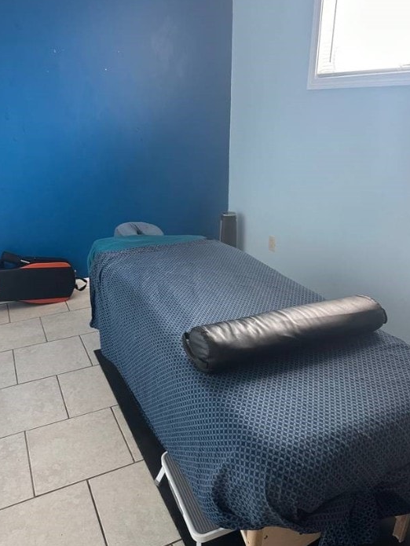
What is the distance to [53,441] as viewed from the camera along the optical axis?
5.29ft

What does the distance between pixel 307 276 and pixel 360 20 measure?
141 cm

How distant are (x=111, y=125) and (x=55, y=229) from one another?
811 mm

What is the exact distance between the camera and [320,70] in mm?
2257

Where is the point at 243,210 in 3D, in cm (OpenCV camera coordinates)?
(29, -48, 315)

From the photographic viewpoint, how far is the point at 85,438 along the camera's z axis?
1.63m

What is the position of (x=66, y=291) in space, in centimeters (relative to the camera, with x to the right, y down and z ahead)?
(-92, 12, 273)

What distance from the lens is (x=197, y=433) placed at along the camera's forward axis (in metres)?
1.08

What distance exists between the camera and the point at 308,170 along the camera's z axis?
2414 millimetres

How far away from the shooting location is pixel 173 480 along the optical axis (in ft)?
4.16

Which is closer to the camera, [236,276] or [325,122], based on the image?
[236,276]

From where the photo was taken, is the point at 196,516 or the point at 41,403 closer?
the point at 196,516

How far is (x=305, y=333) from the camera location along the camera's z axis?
1.13 meters

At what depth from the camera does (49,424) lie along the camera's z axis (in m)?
1.70

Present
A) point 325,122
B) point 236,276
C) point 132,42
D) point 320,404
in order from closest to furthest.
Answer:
point 320,404
point 236,276
point 325,122
point 132,42

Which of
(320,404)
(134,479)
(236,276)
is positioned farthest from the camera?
(236,276)

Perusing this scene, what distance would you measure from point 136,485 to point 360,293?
1.46 metres

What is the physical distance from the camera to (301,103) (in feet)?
7.88

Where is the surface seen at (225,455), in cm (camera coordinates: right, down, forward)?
(5, 42, 95)

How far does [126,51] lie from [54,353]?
197 cm

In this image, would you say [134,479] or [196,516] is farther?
[134,479]

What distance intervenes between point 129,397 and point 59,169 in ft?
5.42

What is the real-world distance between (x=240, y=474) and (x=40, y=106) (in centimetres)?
249
